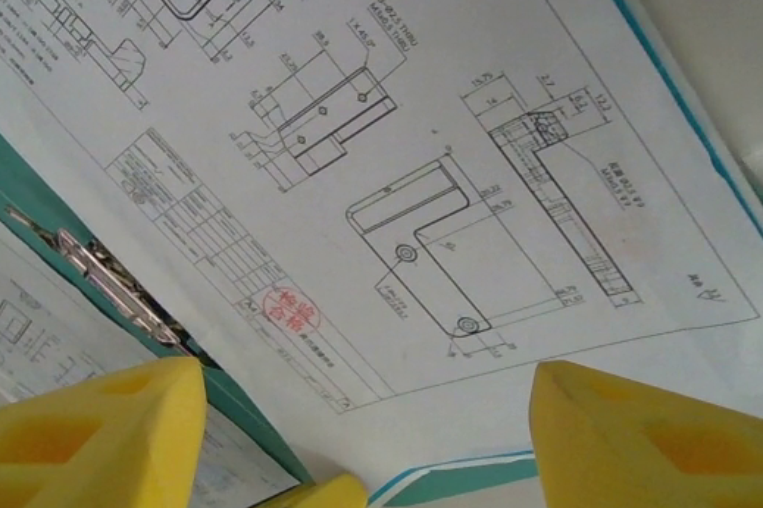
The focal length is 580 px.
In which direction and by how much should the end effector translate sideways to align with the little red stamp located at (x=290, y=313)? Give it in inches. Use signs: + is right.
-1.2
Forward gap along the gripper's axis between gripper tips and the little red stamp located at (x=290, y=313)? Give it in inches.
4.8
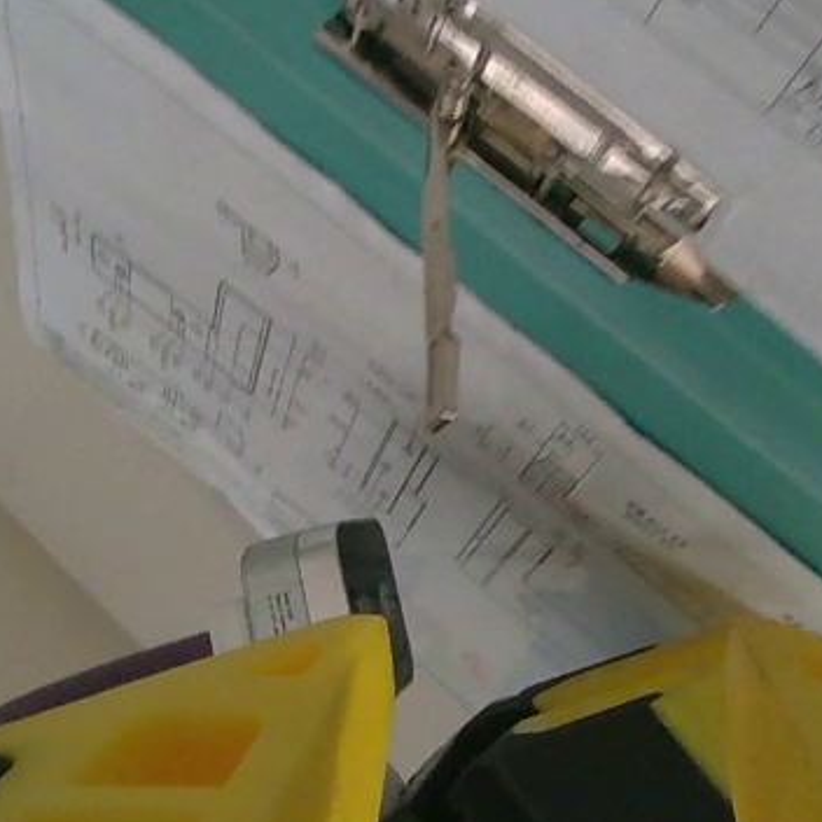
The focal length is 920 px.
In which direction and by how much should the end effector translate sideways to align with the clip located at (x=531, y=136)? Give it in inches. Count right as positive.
-0.2
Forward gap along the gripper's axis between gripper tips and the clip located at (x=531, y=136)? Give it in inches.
4.2
